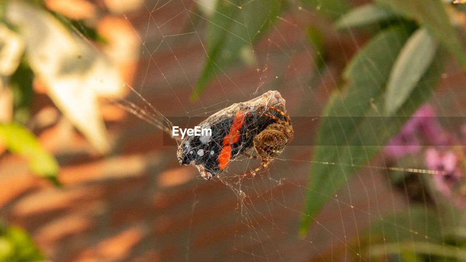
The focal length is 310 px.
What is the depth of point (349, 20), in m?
0.125
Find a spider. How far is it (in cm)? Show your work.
Location: (272, 139)
Opposite edges: (246, 175), (287, 112)
Apparent size = sqrt((287 - 246)^2 + (175 - 112)^2) = 75 px
Real size ≈ 1.9 cm
Distance from the camera = focal length * real size / apparent size = 310 * 1.9 / 75 = 7.9 cm
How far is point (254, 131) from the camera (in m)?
0.075
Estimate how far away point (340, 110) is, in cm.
10.7
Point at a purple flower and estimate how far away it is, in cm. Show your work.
Location: (415, 133)
Opposite edges: (388, 155), (435, 117)
Apparent size = sqrt((435 - 388)^2 + (155 - 117)^2) = 60 px
Real size ≈ 2.7 cm
Distance from the camera = focal length * real size / apparent size = 310 * 2.7 / 60 = 13.9 cm
